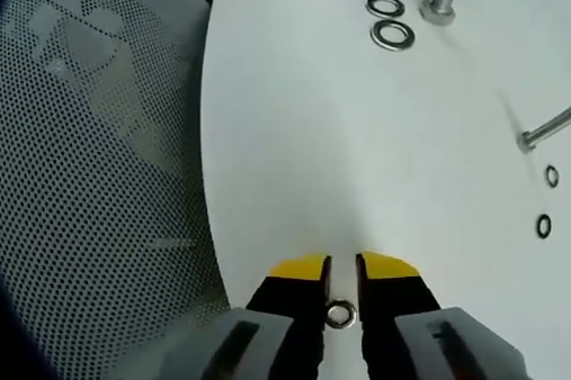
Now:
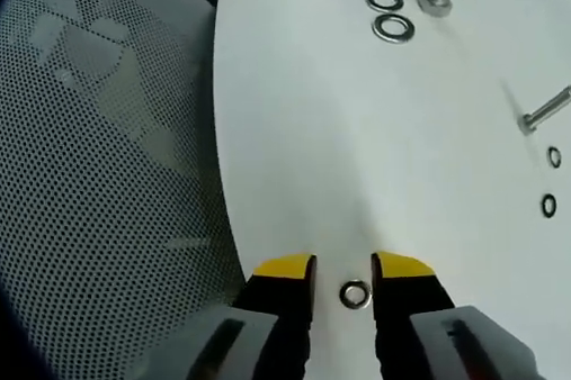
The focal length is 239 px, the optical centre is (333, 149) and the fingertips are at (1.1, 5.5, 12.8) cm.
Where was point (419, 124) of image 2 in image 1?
[416, 136]
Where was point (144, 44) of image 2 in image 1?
[138, 38]
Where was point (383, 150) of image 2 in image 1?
[378, 159]
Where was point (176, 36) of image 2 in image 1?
[171, 32]
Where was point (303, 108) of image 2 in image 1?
[295, 113]
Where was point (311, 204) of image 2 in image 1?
[299, 209]
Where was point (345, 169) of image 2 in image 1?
[337, 176]
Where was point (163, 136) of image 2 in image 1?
[152, 133]
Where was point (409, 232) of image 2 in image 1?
[403, 241]
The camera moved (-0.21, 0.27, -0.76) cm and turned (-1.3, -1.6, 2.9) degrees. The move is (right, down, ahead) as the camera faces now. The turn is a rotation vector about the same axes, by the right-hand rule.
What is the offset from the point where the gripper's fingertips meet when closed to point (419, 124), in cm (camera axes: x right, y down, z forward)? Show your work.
In image 1: (416, 136)
Lens distortion: small
Corrected for the turn = (416, 136) rotated by (1.3, 1.6, -2.9) degrees = (423, 126)
Disparity in x = 423 − 419 = 4 px, too small to triangulate
Depth ≈ 15.3 cm
Right of the camera ≈ 5.8 cm
Down from the camera ≈ -1.7 cm
Offset = (right, down, depth) − fingertips = (5.8, -1.7, 15.3) − (1.1, 5.5, 12.8) = (4.7, -7.2, 2.5) cm
Between the fingers? no
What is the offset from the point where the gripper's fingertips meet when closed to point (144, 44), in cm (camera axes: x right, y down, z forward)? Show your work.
In image 1: (138, 38)
Lens distortion: too large to triangulate
Depth ≈ 14.0 cm
Right of the camera ≈ -16.0 cm
Down from the camera ≈ -8.9 cm
Offset = (right, down, depth) − fingertips = (-16.0, -8.9, 14.0) − (1.1, 5.5, 12.8) = (-17.1, -14.4, 1.2) cm
Between the fingers? no
